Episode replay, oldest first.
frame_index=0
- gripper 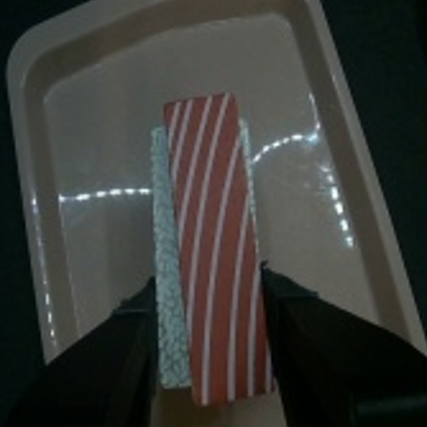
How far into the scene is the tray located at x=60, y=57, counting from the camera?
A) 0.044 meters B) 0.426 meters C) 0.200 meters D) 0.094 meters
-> C
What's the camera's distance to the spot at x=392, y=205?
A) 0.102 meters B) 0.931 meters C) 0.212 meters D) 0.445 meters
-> C
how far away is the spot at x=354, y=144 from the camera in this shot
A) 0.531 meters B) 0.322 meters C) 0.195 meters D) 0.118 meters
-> C
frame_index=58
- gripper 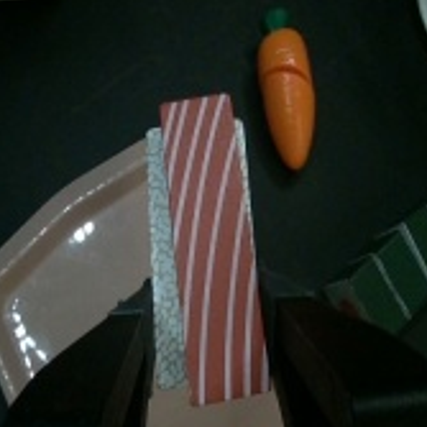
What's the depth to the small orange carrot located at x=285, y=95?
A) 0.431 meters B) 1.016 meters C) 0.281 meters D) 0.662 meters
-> C
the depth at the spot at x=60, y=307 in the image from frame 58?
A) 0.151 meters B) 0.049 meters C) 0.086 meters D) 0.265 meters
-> D
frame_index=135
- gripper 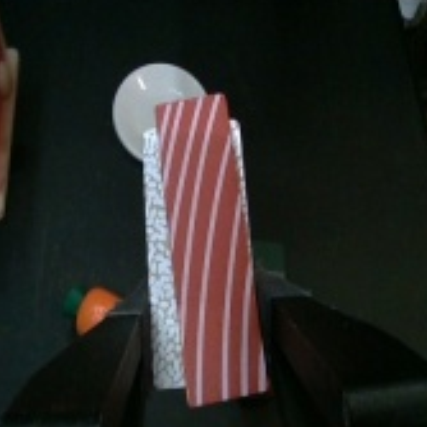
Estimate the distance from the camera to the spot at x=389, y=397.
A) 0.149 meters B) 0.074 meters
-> B
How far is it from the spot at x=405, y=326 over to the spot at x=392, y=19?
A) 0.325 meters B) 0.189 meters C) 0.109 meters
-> A
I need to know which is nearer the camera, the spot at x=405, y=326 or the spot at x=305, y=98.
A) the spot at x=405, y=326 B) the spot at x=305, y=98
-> A
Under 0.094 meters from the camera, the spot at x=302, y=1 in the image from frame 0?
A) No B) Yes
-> A
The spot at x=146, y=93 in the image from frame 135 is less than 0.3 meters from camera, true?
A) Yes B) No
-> B
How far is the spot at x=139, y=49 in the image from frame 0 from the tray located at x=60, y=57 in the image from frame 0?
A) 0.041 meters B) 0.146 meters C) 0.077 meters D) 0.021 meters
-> A
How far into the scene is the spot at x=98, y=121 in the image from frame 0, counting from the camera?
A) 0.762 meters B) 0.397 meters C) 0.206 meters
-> C
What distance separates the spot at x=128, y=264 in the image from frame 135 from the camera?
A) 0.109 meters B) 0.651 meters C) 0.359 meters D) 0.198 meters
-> C
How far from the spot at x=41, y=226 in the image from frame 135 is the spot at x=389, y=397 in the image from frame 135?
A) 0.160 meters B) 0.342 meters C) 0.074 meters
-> B
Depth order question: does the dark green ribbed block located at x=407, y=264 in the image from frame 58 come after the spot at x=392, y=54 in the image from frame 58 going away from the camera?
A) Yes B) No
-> B
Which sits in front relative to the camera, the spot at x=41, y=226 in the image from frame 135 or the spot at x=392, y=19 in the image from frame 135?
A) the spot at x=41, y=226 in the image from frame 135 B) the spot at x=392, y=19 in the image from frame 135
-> A
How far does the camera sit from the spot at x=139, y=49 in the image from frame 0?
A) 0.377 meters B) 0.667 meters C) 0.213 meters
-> C
